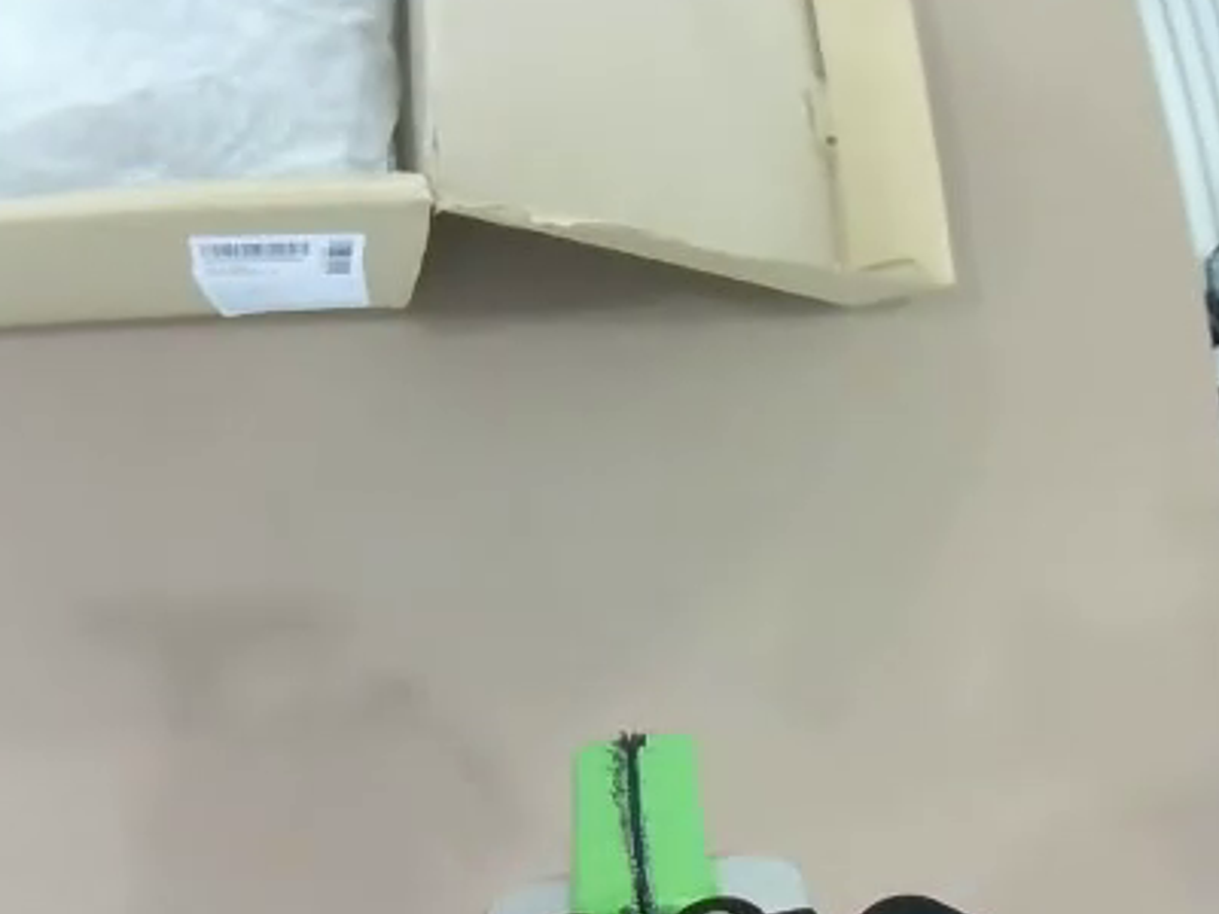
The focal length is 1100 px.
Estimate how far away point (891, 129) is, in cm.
41.7
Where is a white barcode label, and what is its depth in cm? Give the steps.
Location: (242, 272)
Edge pixels: (193, 275), (364, 275)
Size in the image = 364 - 193 = 171 px
Physical size: about 5.3 cm
Depth = focal length * physical size / size in the image = 1100 * 5.3 / 171 = 34.1 cm
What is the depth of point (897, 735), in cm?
42.3
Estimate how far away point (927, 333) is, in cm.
44.2
